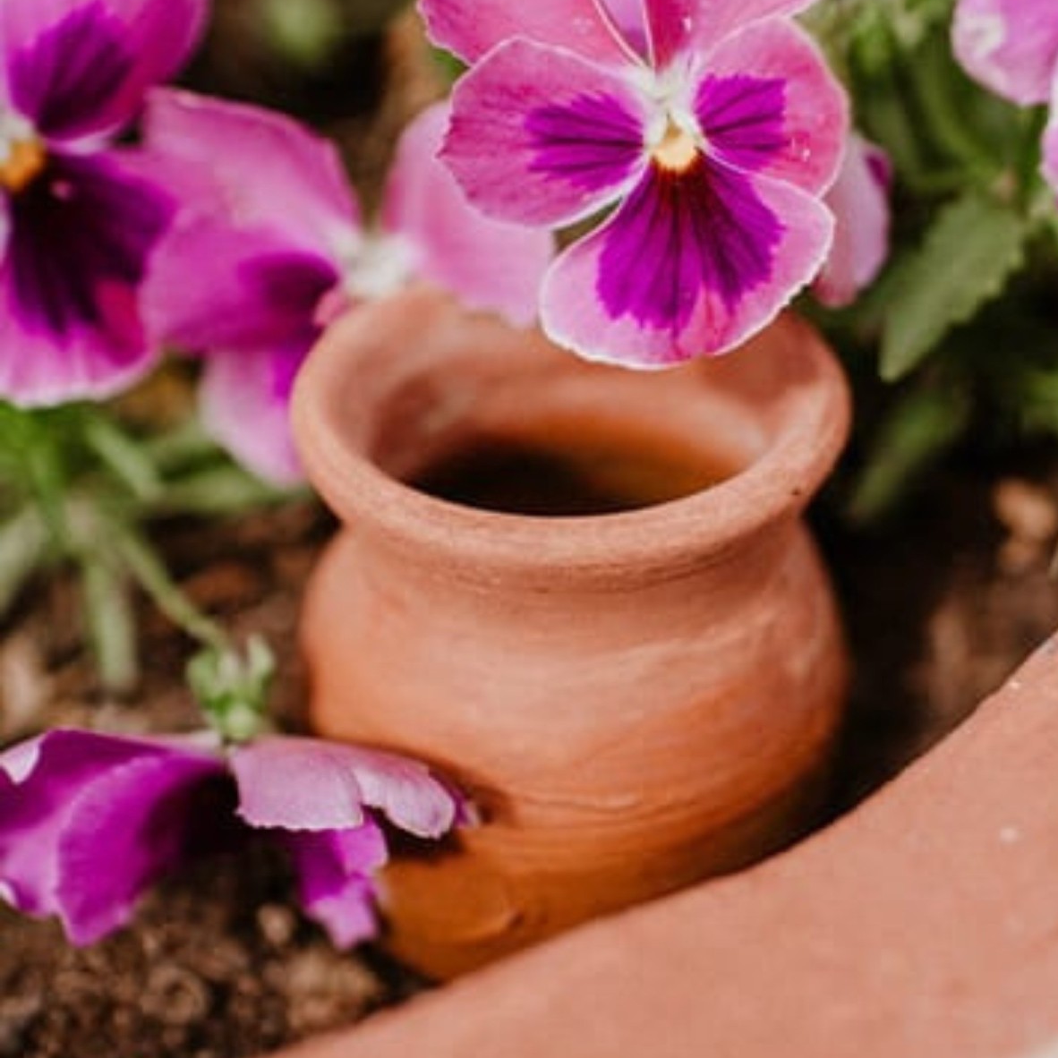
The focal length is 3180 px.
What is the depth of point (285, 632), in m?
0.497
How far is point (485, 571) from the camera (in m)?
0.385
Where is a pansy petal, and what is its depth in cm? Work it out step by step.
Pixel: (686, 266)
Edge pixels: (544, 325), (825, 209)
Size in pixels = √((825 − 544)² + (325 − 209)²) = 304 px
Real size ≈ 3.7 cm
Depth = focal length × real size / size in pixels = 3180 × 3.7 / 304 = 38.7 cm
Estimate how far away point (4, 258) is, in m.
0.429
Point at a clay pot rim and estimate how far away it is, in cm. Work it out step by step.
Pixel: (577, 535)
Edge pixels: (303, 458), (829, 470)
Size in pixels = √((829 − 303)² + (470 − 458)²) = 526 px
Real size ≈ 6.5 cm
Depth = focal length × real size / size in pixels = 3180 × 6.5 / 526 = 39.3 cm
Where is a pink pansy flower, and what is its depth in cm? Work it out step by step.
Pixel: (303, 253)
Edge pixels: (149, 280), (542, 234)
Size in pixels = √((542 − 149)² + (280 − 234)²) = 396 px
Real size ≈ 5.5 cm
Depth = focal length × real size / size in pixels = 3180 × 5.5 / 396 = 44.2 cm
